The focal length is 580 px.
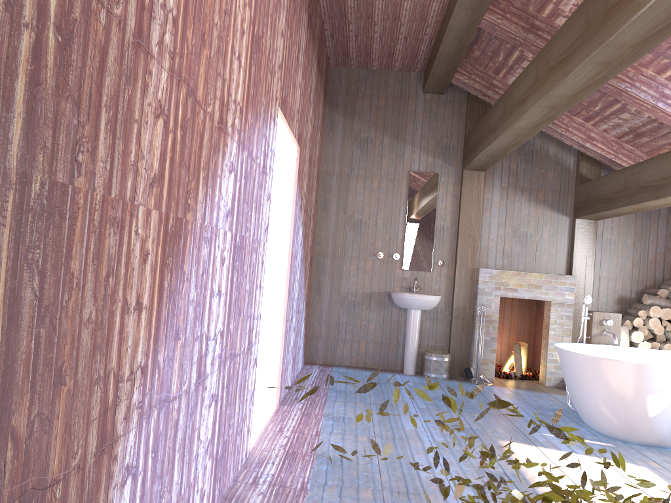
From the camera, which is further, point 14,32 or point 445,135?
point 445,135

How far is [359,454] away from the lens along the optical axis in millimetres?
3678

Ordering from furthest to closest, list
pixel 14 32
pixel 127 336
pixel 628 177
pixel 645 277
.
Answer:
pixel 645 277
pixel 628 177
pixel 127 336
pixel 14 32

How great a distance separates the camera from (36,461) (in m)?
1.11

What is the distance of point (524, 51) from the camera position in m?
5.56

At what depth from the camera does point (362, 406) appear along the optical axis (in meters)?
4.99

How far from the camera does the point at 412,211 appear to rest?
23.0 ft

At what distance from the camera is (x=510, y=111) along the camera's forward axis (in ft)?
16.1

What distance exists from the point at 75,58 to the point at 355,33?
17.6ft

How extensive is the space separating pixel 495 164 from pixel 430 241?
3.99 feet

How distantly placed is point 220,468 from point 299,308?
3121 mm

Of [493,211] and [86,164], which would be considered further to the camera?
[493,211]

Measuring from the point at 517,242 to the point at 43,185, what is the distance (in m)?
6.54

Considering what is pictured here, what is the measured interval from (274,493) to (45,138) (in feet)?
7.89

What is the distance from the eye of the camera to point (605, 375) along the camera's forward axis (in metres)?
4.40

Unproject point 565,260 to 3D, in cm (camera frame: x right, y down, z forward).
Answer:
(276, 11, 698)

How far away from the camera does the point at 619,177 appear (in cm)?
582

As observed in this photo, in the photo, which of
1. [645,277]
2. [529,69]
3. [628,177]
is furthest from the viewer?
[645,277]

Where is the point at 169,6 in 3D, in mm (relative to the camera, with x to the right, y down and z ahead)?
(-463, -682, 1618)

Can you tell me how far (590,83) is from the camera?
12.0ft

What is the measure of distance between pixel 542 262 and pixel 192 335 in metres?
5.73

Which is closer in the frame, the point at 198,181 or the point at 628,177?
the point at 198,181

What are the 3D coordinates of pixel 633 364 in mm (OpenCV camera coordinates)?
(2195, 831, 4273)
